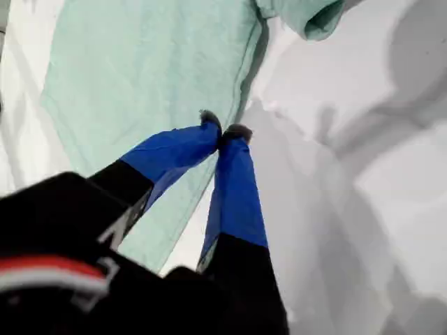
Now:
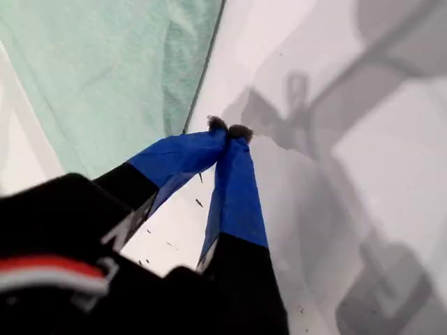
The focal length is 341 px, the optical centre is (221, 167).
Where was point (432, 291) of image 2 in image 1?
out of view
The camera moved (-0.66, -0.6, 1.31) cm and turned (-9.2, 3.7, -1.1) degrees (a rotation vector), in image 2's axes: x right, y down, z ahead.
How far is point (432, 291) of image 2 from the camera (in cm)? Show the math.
Same point in image 1: out of view, so can't triangulate
Estimated depth ≈ 15.8 cm
